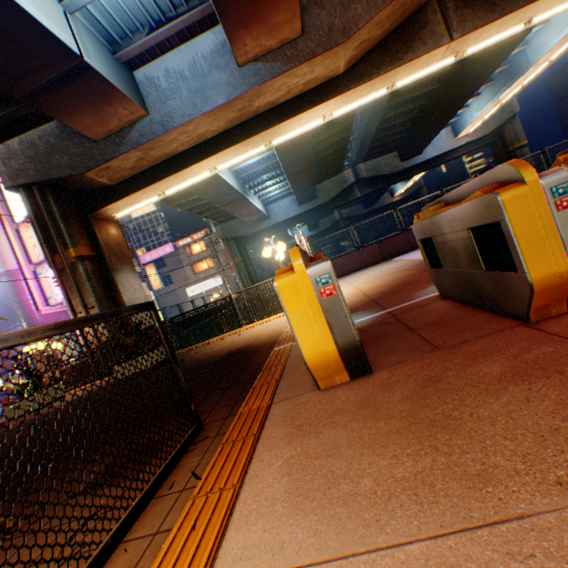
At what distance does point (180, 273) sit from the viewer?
45.8 meters

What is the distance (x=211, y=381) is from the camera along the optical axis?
414cm

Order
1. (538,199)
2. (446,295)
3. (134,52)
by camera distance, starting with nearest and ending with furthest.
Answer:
1. (538,199)
2. (446,295)
3. (134,52)

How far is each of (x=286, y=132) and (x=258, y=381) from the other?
1034 centimetres

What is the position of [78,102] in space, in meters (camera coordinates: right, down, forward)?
(-5.74, -5.07, 7.93)

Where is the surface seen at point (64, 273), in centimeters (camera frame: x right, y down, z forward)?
(-843, -39, 1090)

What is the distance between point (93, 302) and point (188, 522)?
454 inches

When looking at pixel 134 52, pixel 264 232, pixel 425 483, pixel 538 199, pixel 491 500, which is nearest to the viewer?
pixel 491 500

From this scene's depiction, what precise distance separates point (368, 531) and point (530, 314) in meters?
2.07

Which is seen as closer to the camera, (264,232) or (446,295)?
(446,295)

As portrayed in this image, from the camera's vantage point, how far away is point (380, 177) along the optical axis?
1166 inches

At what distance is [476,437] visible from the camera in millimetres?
1332

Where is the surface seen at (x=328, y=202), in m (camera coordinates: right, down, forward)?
(4.88, -8.85, 30.94)

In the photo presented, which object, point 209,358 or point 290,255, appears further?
point 209,358

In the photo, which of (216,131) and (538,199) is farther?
(216,131)

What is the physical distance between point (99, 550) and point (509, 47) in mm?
22048

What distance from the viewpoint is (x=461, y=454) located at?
1272 millimetres

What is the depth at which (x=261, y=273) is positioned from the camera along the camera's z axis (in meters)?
55.7

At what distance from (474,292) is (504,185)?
1.12 metres

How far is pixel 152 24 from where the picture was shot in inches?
320

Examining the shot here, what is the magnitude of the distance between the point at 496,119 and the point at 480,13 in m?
24.3

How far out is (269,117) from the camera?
10.2 metres

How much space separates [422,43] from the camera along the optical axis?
30.8 ft
